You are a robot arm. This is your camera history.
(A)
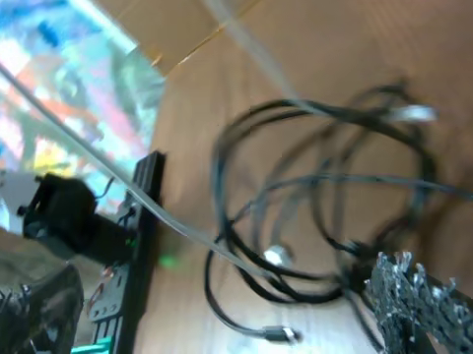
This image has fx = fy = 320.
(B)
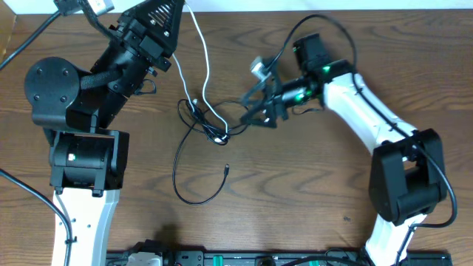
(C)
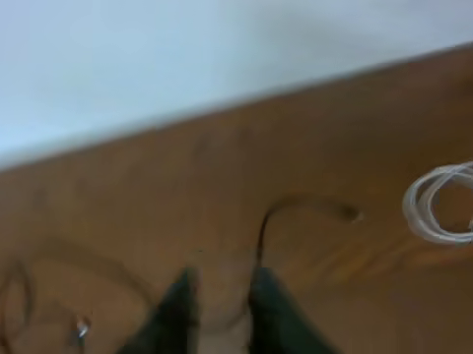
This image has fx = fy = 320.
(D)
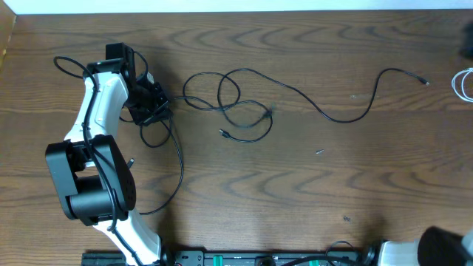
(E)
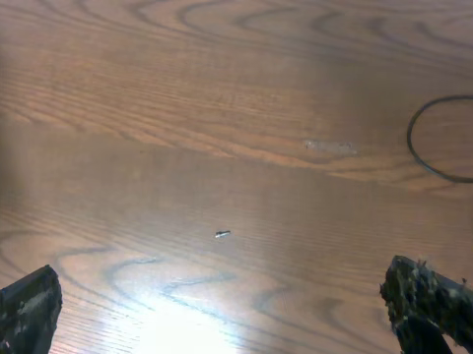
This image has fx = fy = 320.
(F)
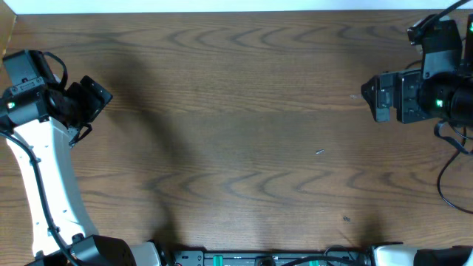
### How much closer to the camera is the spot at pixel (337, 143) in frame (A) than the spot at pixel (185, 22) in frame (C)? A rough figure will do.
9 cm.

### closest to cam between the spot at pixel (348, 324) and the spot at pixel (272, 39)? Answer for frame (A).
The spot at pixel (348, 324).

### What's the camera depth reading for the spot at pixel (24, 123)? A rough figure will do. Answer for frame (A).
~99 cm.

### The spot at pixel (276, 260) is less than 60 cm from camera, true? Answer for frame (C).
Yes.

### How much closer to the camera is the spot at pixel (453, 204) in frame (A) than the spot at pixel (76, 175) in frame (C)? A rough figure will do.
37 cm.

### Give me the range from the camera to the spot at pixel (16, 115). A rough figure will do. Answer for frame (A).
~97 cm.

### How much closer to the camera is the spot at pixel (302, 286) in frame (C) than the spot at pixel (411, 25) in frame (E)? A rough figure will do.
7 cm.

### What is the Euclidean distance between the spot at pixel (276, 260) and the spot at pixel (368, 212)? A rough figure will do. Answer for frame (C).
~16 cm.

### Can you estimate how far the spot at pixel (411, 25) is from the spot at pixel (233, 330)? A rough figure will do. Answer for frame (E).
~57 cm.

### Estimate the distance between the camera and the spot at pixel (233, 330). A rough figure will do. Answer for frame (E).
~47 cm.

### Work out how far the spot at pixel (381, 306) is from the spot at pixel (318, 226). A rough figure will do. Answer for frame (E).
~41 cm.

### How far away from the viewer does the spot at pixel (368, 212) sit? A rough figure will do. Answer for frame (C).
~51 cm.

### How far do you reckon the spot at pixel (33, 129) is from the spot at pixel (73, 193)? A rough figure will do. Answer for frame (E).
~14 cm.

